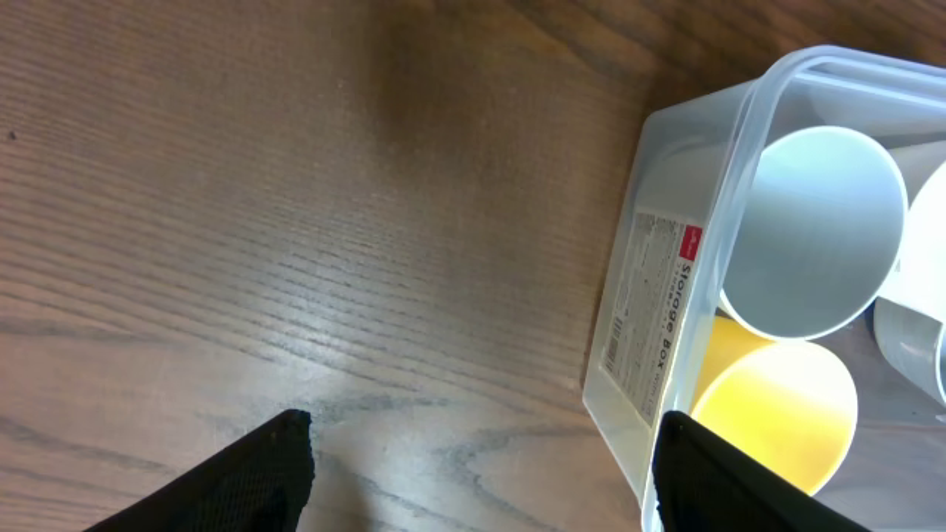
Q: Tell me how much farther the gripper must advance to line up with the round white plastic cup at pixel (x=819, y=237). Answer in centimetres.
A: 11.5 cm along the approach axis.
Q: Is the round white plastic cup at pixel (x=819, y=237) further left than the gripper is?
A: no
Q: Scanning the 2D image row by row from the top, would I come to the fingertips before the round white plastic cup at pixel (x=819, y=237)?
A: No.
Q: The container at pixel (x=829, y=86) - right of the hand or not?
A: yes
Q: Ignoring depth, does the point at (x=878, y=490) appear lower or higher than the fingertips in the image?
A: The point at (x=878, y=490) is lower in the image.
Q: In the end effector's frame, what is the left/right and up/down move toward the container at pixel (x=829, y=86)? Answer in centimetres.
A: In the gripper's frame, pointing the fingers straight at the container at pixel (x=829, y=86) calls for a shift of 11.4 cm to the right and 5.7 cm up.
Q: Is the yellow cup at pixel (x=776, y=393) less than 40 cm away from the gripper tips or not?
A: yes
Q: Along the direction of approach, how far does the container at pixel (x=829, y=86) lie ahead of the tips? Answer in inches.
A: Estimated 3.6 in.
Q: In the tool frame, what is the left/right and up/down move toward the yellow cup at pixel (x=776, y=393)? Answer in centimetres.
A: Shift 12.4 cm to the right and 6.1 cm down.
